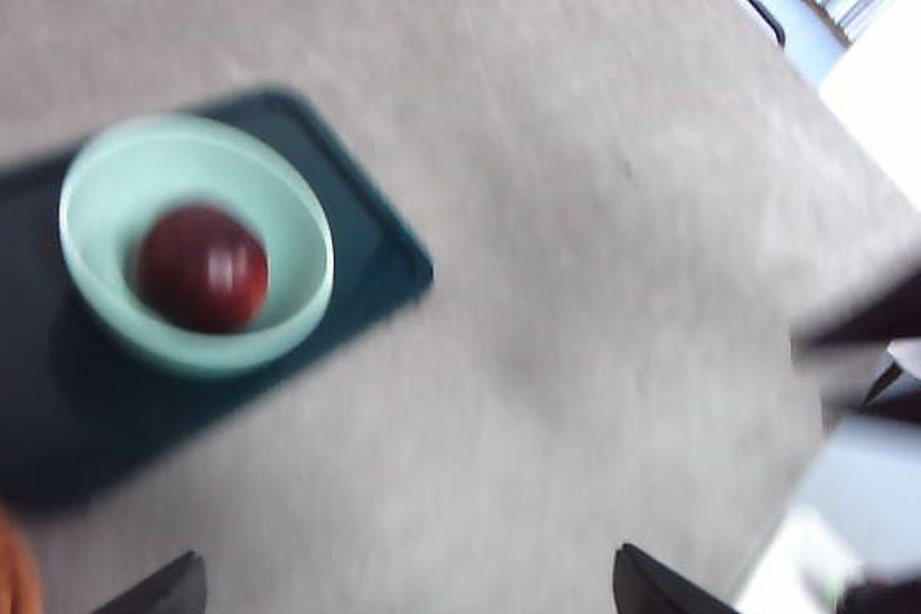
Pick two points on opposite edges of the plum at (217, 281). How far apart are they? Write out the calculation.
Actual size ≈ 6.1 cm
Edge pixels: (148, 232), (260, 311)
Size in pixels = √((260 - 148)² + (311 - 232)²) = 137 px
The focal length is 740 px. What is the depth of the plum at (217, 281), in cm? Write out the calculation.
Distance from the camera = focal length · actual size / size in pixels = 740 · 6.1 / 137 = 32.9 cm
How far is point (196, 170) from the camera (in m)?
0.381
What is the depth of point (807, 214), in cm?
67.9
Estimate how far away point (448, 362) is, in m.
0.438
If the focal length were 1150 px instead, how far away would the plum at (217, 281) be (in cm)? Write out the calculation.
Distance from the camera = focal length · actual size / size in pixels = 1150 · 6.1 / 137 = 51.2 cm
